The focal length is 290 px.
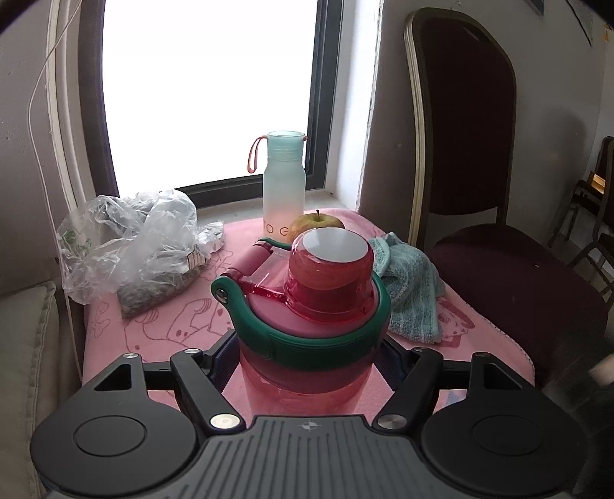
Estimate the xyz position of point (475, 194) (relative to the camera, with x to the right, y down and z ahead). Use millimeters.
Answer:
(365, -162, 548)

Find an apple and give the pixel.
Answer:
(317,225)

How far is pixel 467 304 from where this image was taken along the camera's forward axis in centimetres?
36.6

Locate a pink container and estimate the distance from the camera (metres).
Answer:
[307,319], 0.100 metres

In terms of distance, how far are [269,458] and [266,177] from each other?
1.310ft

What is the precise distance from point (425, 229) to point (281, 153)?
0.963 feet

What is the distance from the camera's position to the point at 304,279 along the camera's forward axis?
96 mm

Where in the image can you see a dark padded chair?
(480, 200)

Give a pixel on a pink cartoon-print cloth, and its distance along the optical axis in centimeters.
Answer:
(161, 319), 29.6 centimeters

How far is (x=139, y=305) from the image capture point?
0.972 ft

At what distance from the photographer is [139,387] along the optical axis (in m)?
0.068

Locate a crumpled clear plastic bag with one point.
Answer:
[134,246]

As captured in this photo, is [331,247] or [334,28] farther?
[334,28]

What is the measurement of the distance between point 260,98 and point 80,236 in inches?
16.77

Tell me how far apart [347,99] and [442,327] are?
46.2cm

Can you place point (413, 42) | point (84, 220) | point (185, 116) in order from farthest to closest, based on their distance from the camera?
point (185, 116)
point (413, 42)
point (84, 220)

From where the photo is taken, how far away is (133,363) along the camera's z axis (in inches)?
3.14

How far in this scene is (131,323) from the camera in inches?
11.22

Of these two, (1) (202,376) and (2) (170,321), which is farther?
(2) (170,321)

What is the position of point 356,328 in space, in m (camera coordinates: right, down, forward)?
(0.016, 0.022, 0.100)

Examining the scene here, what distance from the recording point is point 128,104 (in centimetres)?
39.5

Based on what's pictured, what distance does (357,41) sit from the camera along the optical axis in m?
0.420

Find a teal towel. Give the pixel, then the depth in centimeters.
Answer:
[411,292], 31.7 centimeters
